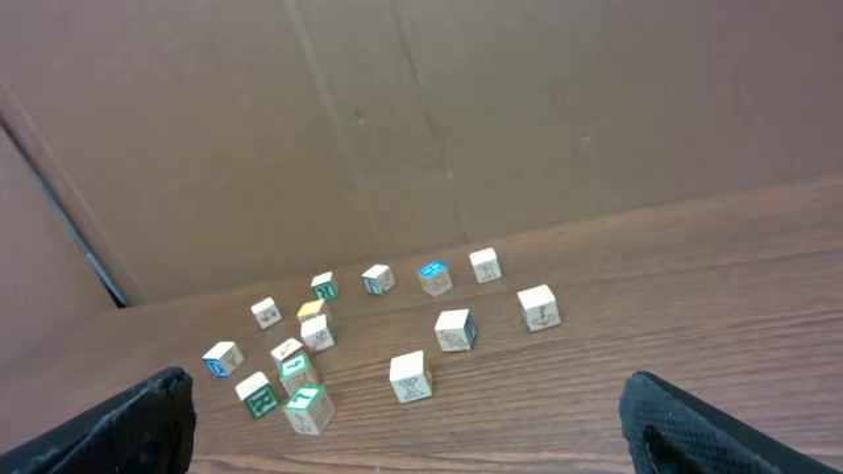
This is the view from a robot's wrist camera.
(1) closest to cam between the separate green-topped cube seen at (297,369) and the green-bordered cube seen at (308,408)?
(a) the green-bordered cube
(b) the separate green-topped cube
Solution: a
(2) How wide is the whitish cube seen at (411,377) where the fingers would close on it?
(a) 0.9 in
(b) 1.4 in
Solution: b
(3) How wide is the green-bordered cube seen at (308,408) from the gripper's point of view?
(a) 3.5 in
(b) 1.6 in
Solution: b
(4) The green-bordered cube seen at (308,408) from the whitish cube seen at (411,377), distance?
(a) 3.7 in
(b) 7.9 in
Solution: a
